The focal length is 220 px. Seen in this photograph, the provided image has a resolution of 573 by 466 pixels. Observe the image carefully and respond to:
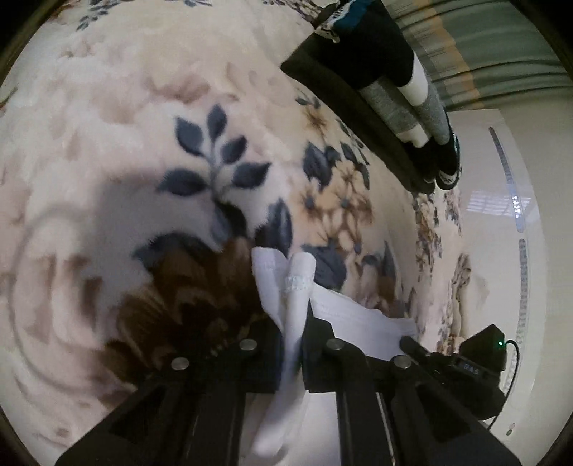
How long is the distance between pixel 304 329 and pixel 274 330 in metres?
0.014

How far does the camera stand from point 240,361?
2.74 inches

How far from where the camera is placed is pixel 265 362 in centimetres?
7.3

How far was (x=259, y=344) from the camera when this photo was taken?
8.2cm

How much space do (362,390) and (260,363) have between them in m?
0.038

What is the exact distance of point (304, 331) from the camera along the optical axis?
0.313 feet

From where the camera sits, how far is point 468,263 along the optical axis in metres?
0.591

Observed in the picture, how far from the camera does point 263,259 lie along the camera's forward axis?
0.118 metres

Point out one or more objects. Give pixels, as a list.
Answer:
- small white garment (354,315)
- floral blanket (143,143)
- pale floor (501,215)

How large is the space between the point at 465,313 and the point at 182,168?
806 millimetres

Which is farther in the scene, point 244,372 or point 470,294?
point 470,294

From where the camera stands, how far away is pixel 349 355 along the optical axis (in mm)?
73

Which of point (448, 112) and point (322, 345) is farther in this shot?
point (448, 112)

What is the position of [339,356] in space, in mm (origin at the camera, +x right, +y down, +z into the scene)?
(18, 43, 73)

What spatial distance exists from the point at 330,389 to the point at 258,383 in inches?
0.99

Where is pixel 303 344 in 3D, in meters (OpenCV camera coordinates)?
(0.006, 0.044, 0.086)

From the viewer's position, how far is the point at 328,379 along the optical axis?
0.067 meters

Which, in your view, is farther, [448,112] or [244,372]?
[448,112]
